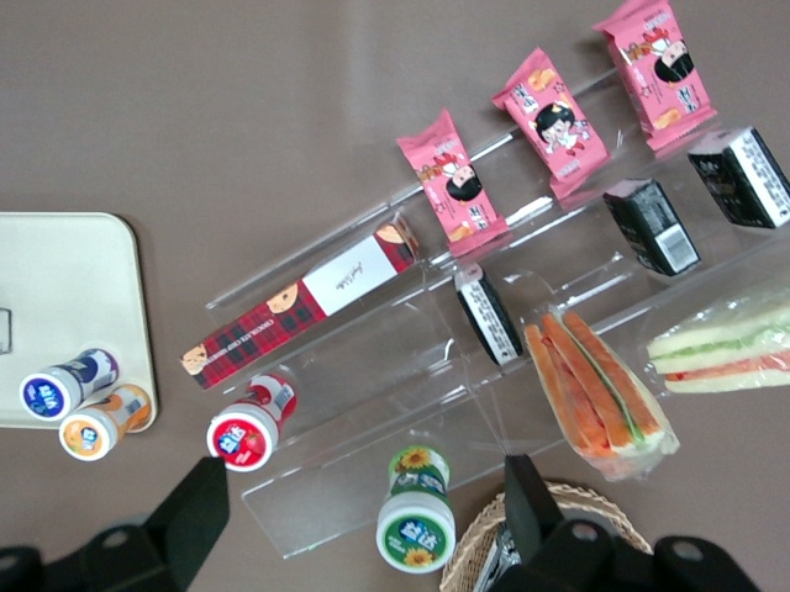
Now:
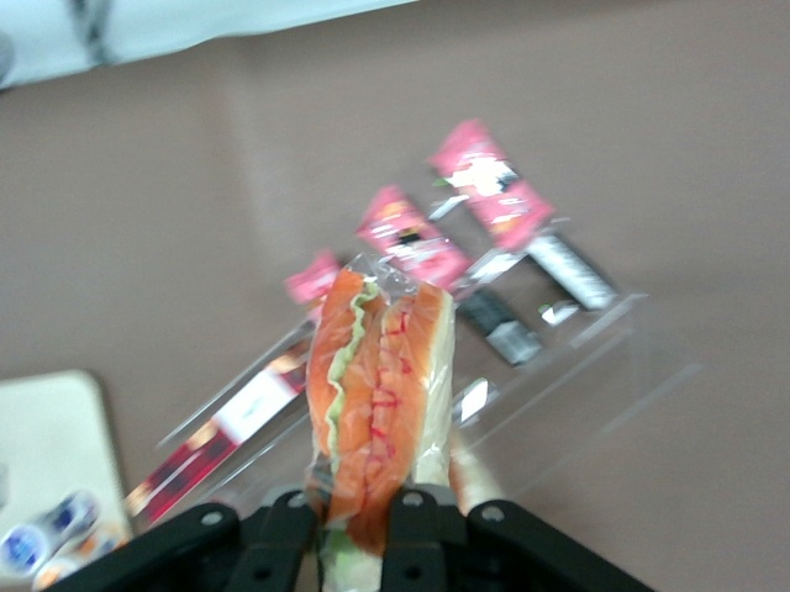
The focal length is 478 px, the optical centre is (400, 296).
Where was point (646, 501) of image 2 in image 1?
[703, 433]
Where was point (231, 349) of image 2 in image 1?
[300, 214]
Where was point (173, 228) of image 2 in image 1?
[250, 57]
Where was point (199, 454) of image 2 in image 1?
[274, 321]
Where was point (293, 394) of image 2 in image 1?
[398, 269]
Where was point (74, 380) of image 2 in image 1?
[104, 222]
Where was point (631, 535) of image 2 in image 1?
[679, 463]
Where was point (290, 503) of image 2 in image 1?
on the gripper
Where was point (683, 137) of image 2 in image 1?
out of view
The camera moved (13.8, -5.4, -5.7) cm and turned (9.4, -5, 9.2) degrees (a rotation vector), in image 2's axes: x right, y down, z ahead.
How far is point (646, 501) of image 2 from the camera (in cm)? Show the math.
In image 1: (703, 433)
Lens distortion: small
Corrected for the turn = (703, 433) rotated by (-9.4, 5, -9.2) degrees = (813, 473)
Shift in x = 813 − 646 = 167 px
Pixels from centre = 813 − 400 = 413 px
Depth = (focal length × move right − pixels from centre × move ahead) / shift = (478 × 13.8 − 413 × (-5.7)) / 167 = (6596.4 − (-2354.1)) / 167 = 8950.5 / 167 = 53.6 cm
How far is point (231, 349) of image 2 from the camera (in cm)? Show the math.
In image 1: (300, 214)
Lens distortion: small
Corrected for the turn = (300, 214) rotated by (-9.4, 5, -9.2) degrees = (338, 307)
Shift in x = 338 − 231 = 107 px
Pixels from centre = 338 − 400 = -62 px
Depth = (focal length × move right − pixels from centre × move ahead) / shift = (478 × 13.8 − (-62) × (-5.7)) / 107 = (6596.4 − 353.4) / 107 = 6243 / 107 = 58.3 cm
